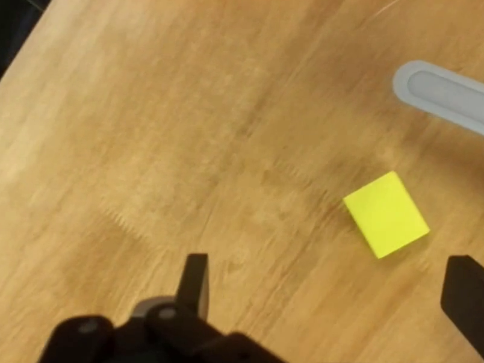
**Width of the yellow block please. [cm]**
2.8 cm

